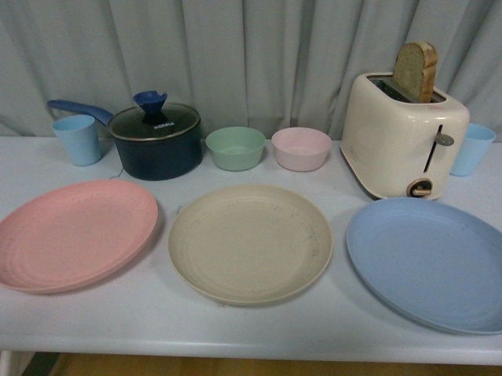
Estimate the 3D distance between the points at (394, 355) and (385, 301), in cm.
5.4
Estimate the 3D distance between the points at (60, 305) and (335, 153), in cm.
54.1
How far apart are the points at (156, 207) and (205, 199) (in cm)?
7.6
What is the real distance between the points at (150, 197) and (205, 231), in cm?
10.9
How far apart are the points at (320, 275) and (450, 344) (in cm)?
15.5
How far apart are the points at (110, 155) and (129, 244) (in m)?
0.262
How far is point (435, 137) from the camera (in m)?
0.432
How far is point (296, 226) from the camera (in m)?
0.471
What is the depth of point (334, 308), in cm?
37.2
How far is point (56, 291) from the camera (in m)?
0.357
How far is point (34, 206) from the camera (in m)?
0.473
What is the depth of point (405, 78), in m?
0.530
